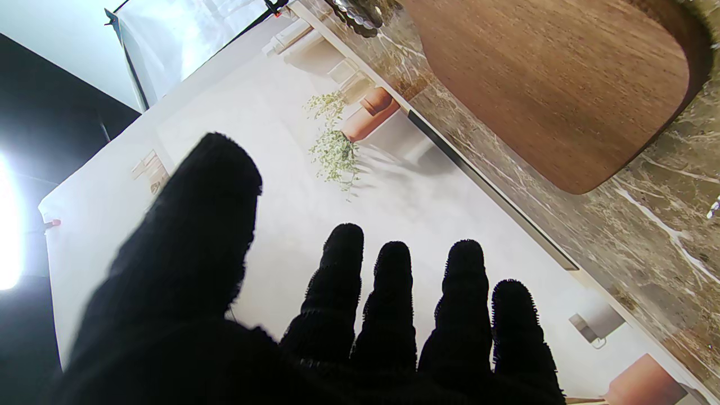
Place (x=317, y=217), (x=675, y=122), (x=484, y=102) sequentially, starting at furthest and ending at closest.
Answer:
(x=317, y=217), (x=484, y=102), (x=675, y=122)

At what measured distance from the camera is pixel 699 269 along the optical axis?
253mm

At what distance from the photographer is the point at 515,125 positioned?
32.1 centimetres

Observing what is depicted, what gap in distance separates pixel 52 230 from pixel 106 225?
293mm

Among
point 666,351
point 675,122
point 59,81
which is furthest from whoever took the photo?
point 59,81

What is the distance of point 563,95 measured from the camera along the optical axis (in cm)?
23.2

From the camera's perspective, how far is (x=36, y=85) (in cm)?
248.9

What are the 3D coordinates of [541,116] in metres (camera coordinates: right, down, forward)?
(0.159, -0.081, 0.274)

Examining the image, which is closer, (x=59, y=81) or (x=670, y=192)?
(x=670, y=192)

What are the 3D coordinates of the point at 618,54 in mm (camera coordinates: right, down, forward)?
(144, -87, 172)

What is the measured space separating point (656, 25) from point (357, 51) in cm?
60.9

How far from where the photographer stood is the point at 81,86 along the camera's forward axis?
2759 millimetres

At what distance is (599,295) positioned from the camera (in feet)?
1.719

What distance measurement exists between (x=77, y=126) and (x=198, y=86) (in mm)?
2558

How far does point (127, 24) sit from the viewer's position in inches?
98.40

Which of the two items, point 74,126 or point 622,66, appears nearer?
point 622,66

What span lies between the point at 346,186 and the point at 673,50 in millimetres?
663

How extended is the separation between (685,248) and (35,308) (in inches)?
113.72

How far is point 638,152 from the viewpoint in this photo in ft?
0.694

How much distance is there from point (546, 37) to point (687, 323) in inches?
14.24

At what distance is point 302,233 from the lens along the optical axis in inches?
30.57

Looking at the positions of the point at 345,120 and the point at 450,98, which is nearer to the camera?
the point at 450,98

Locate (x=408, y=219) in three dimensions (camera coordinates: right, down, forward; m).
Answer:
(0.101, 0.027, 0.702)
